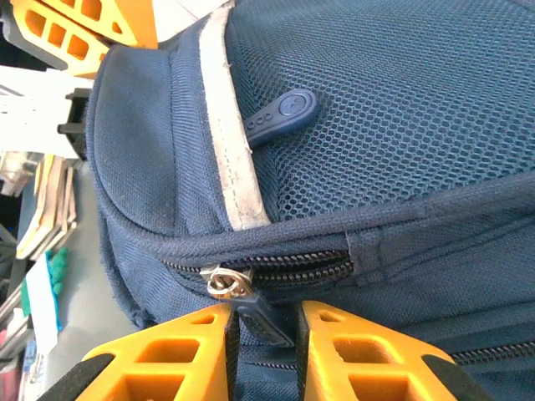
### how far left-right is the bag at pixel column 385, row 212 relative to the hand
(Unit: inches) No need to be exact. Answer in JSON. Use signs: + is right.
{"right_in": 1}

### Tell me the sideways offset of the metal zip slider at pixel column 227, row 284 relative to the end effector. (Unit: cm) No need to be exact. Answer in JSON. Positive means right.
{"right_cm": -1}

